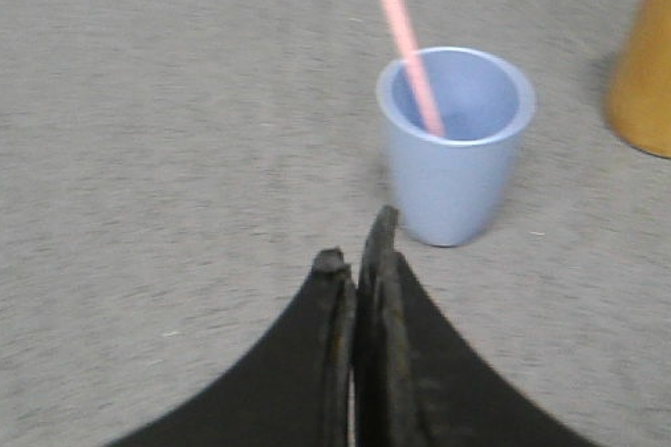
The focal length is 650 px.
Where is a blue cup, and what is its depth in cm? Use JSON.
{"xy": [447, 179], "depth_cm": 33.9}
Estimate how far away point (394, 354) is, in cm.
8.3
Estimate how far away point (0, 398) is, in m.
0.336
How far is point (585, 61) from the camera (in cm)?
53.1
